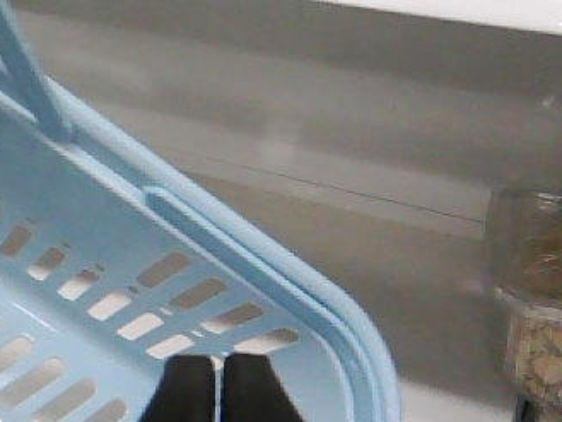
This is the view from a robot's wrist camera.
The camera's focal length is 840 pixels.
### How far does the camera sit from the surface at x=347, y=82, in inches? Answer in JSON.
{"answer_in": 26.8}

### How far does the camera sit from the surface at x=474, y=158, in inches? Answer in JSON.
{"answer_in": 26.3}

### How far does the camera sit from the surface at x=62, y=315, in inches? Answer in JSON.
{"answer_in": 13.8}

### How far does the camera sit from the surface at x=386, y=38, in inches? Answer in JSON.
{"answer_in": 25.7}

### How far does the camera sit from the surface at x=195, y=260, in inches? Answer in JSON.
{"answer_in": 11.2}

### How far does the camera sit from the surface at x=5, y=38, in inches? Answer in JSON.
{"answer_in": 8.9}

